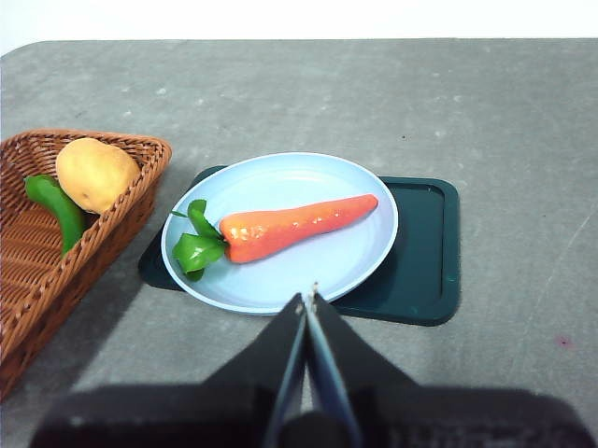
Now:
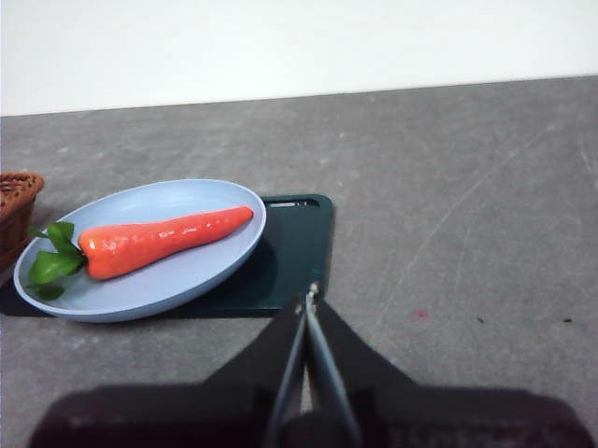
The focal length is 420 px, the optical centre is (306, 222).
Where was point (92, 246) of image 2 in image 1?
[234, 235]
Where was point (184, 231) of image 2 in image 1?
[315, 221]
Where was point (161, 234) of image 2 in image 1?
[295, 223]
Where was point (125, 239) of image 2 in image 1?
[263, 227]
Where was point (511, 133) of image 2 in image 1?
out of view
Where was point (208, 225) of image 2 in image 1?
[337, 215]
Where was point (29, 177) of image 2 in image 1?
[158, 145]
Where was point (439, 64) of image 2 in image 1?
[570, 14]
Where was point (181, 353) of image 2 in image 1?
hidden
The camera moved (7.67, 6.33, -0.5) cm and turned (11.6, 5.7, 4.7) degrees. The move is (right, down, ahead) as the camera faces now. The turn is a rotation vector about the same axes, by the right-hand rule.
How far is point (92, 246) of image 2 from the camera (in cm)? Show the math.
Match in image 1: (234, 235)
Lens distortion: small
Corrected for the turn = (234, 235) rotated by (-11.6, -5.7, -4.7) degrees = (192, 331)
Disparity in x = 192 - 92 = 100 px
Pixels from centre = 192 - 306 = -114 px
Depth = (focal length * move right - pixels from centre * move ahead) / disparity = (420 * 7.67 - (-114) * (-0.5)) / 100 = (3221.4 - 57) / 100 = 3164.4 / 100 = 31.6 cm
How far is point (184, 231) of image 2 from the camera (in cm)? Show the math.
Match in image 1: (315, 221)
Lens distortion: small
Corrected for the turn = (315, 221) rotated by (-11.6, -5.7, -4.7) degrees = (276, 308)
Disparity in x = 276 - 184 = 92 px
Pixels from centre = 276 - 306 = -30 px
Depth = (focal length * move right - pixels from centre * move ahead) / disparity = (420 * 7.67 - (-30) * (-0.5)) / 92 = (3221.4 - 15) / 92 = 3206.4 / 92 = 34.9 cm
